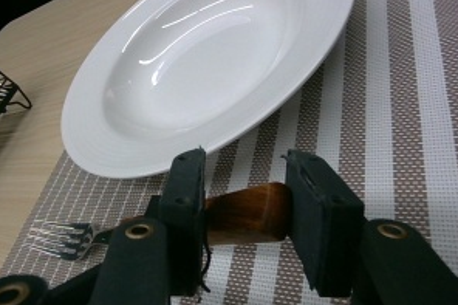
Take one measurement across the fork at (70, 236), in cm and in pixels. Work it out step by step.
Actual size ≈ 2.4 cm
Opposite edges: (70, 223), (70, 259)
Size in pixels = 259 − 223 = 36 px
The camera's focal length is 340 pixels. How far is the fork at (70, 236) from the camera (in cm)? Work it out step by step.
Depth = focal length × actual size / size in pixels = 340 × 2.4 / 36 = 22.7 cm
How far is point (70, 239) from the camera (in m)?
0.215
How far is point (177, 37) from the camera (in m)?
0.279
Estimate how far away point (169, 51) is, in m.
0.278
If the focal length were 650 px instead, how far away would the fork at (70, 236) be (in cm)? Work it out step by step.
Depth = focal length × actual size / size in pixels = 650 × 2.4 / 36 = 43.3 cm
